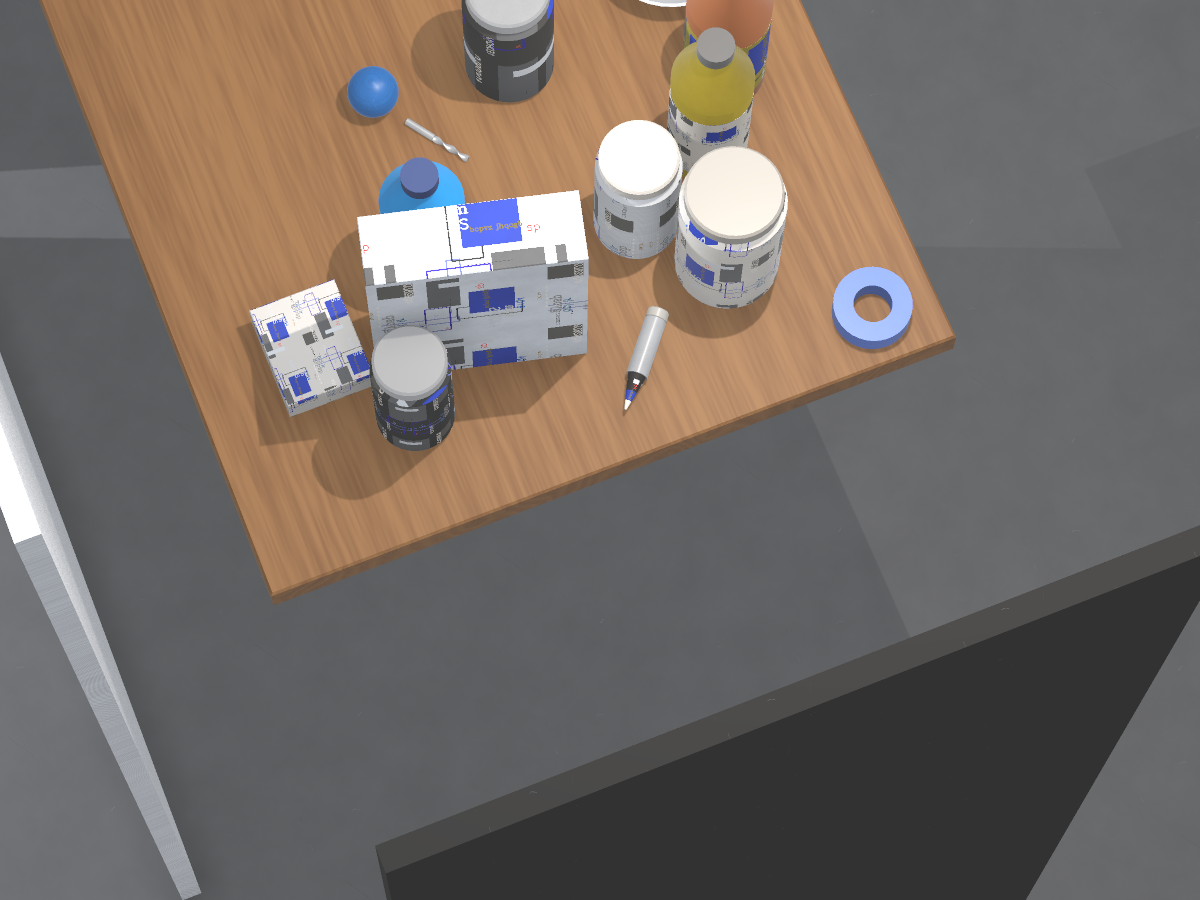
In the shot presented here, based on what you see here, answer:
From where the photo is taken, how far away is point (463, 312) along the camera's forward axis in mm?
2865

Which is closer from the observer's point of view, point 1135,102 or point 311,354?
point 311,354

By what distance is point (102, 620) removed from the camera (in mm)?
3784

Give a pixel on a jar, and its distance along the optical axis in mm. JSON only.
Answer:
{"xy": [637, 189], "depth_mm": 2889}

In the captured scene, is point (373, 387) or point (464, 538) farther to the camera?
point (464, 538)

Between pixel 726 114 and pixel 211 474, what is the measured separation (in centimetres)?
109.4

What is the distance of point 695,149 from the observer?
2978 millimetres

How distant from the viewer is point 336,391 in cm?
295.7

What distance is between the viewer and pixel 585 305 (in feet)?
9.47

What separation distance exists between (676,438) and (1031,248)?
1.06 metres

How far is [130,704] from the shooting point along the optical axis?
12.166 ft

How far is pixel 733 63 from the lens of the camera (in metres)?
2.89

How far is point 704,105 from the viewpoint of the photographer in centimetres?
290.3

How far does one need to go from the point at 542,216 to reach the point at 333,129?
0.32m

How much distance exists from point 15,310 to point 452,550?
537mm

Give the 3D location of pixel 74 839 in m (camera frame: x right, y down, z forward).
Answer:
(-0.531, 0.394, 3.709)

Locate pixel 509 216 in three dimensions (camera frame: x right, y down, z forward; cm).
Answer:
(-6.9, -17.8, 280.4)

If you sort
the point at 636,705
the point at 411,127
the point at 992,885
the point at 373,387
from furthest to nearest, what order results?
the point at 636,705
the point at 992,885
the point at 411,127
the point at 373,387
